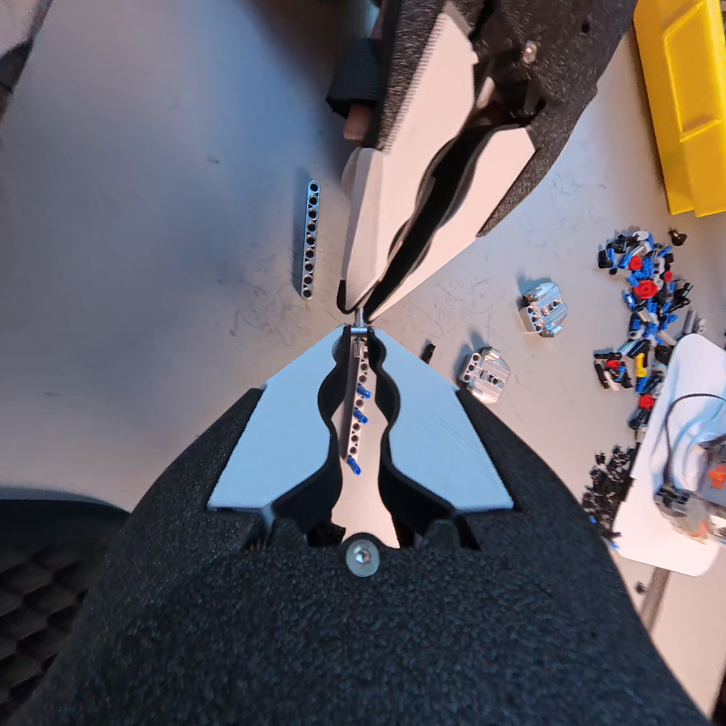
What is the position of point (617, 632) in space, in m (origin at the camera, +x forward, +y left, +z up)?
(0.047, -0.039, -0.041)

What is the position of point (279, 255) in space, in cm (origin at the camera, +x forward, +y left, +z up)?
(19.0, 5.2, 6.7)

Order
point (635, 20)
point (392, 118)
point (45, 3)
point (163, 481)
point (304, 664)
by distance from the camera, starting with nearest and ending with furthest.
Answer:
point (304, 664) < point (163, 481) < point (392, 118) < point (45, 3) < point (635, 20)

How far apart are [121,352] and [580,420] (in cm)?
34.5

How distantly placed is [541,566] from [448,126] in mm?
135

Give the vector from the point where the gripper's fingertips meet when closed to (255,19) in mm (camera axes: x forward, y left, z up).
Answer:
(26, 63, 186)

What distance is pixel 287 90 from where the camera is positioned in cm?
18.5

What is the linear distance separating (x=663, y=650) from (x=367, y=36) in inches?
24.34

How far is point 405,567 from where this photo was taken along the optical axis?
0.051 metres

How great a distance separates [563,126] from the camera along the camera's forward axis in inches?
5.10

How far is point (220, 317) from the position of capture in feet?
0.600

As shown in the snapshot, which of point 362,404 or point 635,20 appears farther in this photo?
point 635,20

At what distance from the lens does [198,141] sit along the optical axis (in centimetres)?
17.4

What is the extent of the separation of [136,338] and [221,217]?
0.085 m

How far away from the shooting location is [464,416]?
8.7 cm

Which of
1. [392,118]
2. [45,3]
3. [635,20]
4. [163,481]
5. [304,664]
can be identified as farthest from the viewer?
[635,20]

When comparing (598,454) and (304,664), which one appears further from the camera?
(598,454)

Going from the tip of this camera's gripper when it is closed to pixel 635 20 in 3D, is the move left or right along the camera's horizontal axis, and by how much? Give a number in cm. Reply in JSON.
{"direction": "right", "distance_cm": 22.5}

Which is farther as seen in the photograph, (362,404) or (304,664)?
(362,404)

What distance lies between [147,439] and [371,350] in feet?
0.479

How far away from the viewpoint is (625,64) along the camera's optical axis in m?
0.257

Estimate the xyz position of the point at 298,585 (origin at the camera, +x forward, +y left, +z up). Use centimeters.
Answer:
(4.8, 1.0, -3.5)

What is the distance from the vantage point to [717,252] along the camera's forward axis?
0.997 feet

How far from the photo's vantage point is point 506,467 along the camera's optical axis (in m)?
0.072

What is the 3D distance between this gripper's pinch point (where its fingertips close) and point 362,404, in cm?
7.0

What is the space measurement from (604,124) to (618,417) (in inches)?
9.97

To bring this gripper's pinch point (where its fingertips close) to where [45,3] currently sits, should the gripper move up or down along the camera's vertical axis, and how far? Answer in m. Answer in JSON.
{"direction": "up", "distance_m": 0.169}
